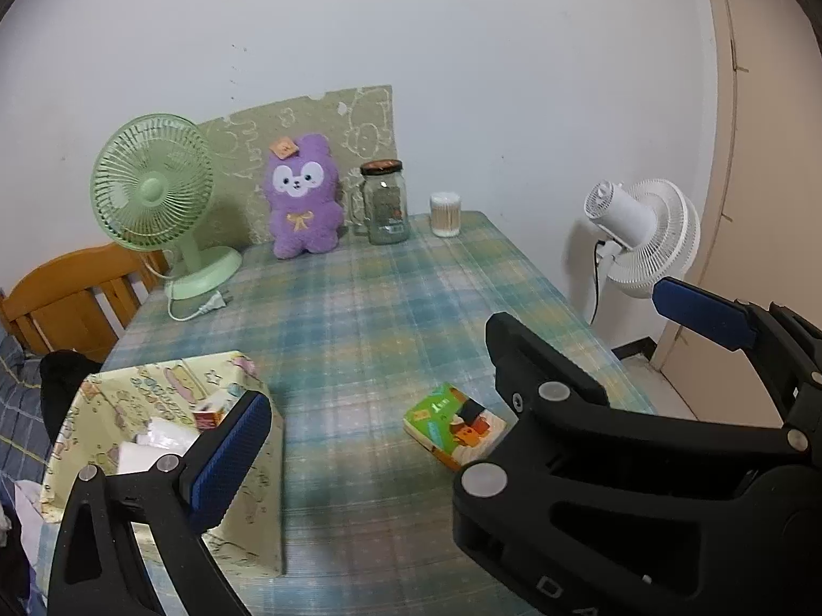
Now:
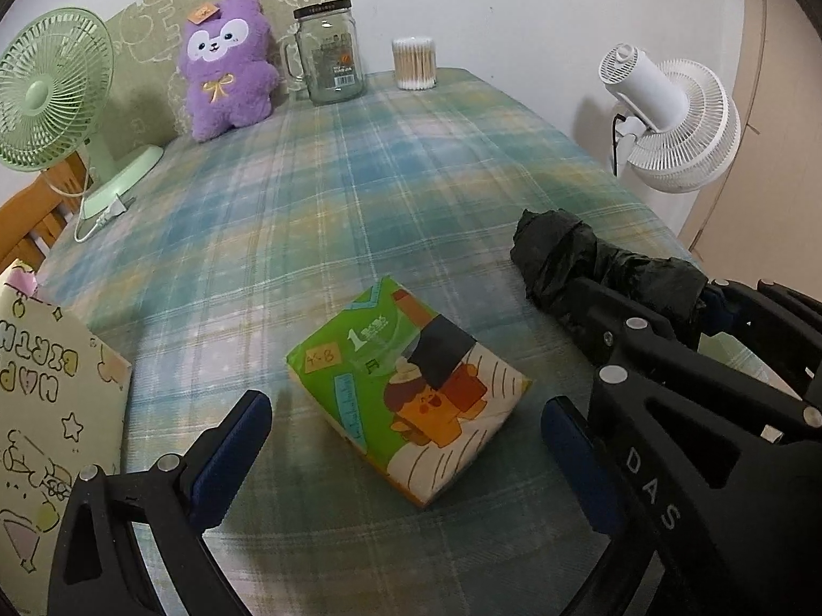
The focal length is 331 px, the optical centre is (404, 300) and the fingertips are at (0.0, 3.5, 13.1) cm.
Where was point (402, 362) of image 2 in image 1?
[455, 416]
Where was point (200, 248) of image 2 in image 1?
[319, 353]
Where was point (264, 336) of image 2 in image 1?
[378, 408]
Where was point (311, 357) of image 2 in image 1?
[416, 414]
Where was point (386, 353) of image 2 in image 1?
[449, 413]
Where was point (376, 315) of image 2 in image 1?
[443, 398]
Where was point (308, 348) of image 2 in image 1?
[415, 411]
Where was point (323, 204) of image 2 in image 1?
[398, 335]
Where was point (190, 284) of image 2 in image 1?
[319, 376]
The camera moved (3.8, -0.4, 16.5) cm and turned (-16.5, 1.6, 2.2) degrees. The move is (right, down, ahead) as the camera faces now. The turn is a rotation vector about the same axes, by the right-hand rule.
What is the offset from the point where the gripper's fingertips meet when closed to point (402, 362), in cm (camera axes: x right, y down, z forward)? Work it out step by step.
In image 1: (455, 416)
Lens distortion: too large to triangulate
Depth by eye ≈ 10.8 cm
Right of the camera = (x - centre x) × depth / focal length = (402 - 404) × 10.8 / 331 = -0.1 cm
Down from the camera = (y - centre y) × depth / focal length = (362 - 300) × 10.8 / 331 = 2.0 cm
From the fingertips = (right, down, depth) - fingertips = (-0.1, 2.0, 10.8) - (0.0, 3.5, 13.1) = (-0.1, -1.5, -2.3) cm
Between the fingers? no
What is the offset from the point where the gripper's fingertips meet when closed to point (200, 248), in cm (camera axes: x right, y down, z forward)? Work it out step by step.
In image 1: (319, 353)
Lens distortion: too large to triangulate
Depth by eye ≈ 20.3 cm
Right of the camera ≈ -14.6 cm
Down from the camera ≈ -3.7 cm
From the fingertips = (right, down, depth) - fingertips = (-14.6, -3.7, 20.3) - (0.0, 3.5, 13.1) = (-14.6, -7.2, 7.2) cm
Between the fingers? no
